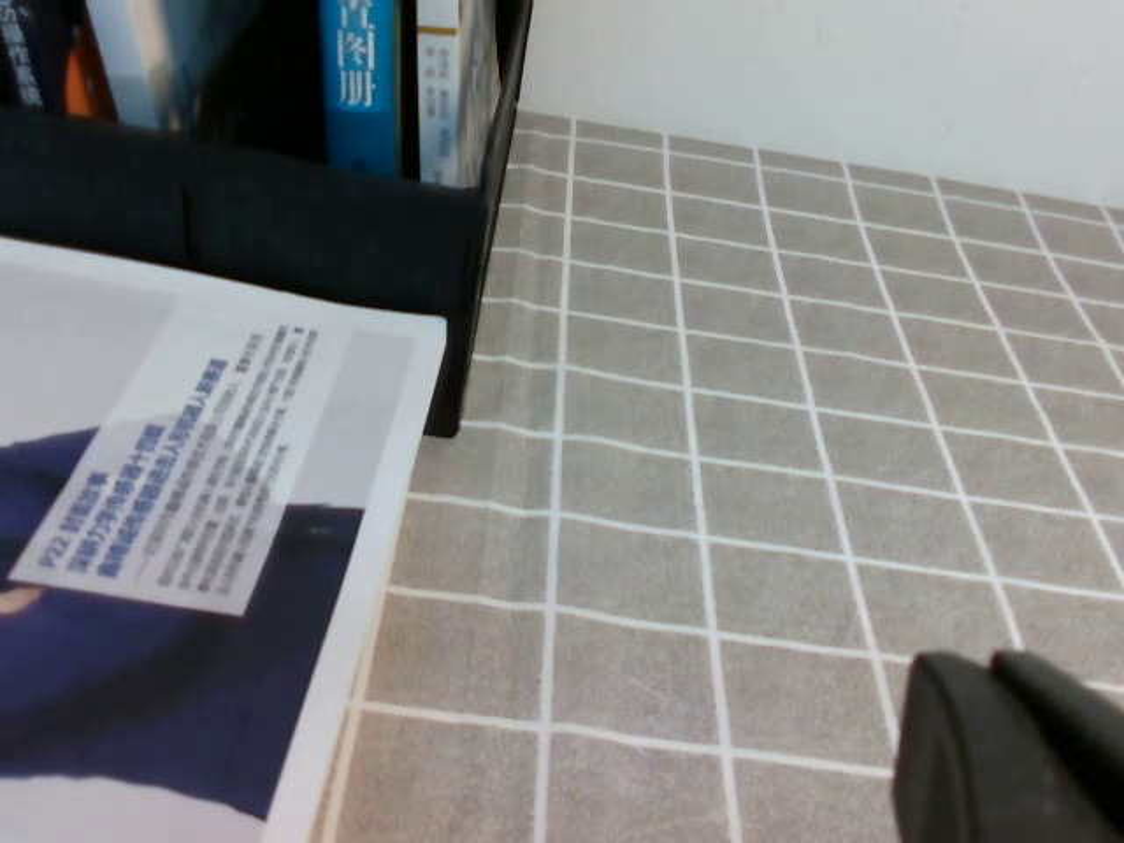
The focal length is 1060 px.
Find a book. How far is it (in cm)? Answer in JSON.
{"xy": [360, 39], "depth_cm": 32.5}
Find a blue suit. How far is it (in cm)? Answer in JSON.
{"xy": [181, 701], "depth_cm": 22.1}
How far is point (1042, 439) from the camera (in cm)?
42.9
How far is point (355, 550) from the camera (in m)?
0.260
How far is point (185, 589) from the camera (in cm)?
24.2
